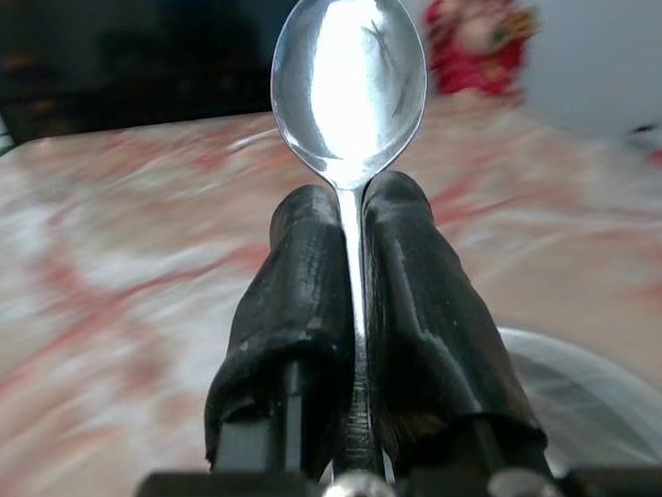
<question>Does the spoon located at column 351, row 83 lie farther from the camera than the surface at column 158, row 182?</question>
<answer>Nope</answer>
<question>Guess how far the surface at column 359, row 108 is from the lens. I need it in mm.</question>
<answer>Approximately 110 millimeters</answer>
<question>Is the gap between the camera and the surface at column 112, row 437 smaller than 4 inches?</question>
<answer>Nope</answer>
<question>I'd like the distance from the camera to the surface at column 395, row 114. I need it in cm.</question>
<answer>Approximately 10.9 centimeters</answer>
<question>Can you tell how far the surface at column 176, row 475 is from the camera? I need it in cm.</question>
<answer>Approximately 5.5 centimeters</answer>
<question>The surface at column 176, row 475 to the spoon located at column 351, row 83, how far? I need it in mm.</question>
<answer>Approximately 94 millimeters</answer>
